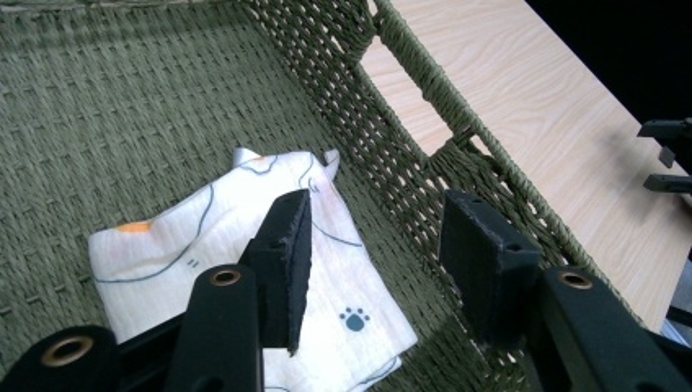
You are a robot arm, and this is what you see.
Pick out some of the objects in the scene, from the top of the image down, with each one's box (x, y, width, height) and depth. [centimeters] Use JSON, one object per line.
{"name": "green woven basket", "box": [0, 0, 597, 390], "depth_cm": 23.3}
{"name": "white cloth", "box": [90, 149, 326, 243], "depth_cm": 21.3}

